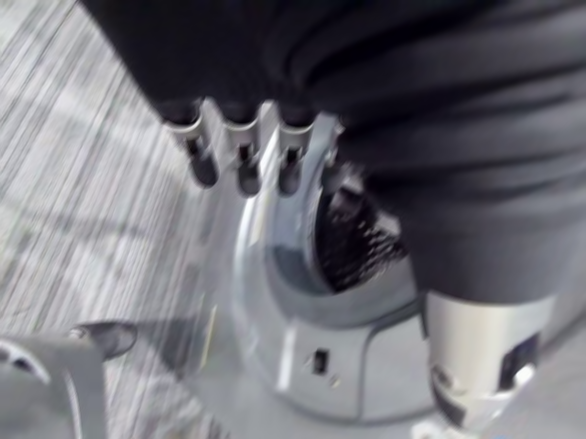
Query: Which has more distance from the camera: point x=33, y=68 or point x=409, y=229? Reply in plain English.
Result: It's point x=33, y=68.
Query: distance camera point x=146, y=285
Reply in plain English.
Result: That's 557 millimeters.
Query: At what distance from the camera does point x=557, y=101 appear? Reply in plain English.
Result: Around 41 millimeters.
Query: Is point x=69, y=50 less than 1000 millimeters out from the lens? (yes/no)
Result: yes
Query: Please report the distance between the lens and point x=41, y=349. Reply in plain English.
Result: Roughly 206 millimeters from the viewpoint.
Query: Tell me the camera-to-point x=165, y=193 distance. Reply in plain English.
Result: Somewhere near 620 millimeters.
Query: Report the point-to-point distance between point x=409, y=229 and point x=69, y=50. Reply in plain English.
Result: Best guess: 846 millimeters.
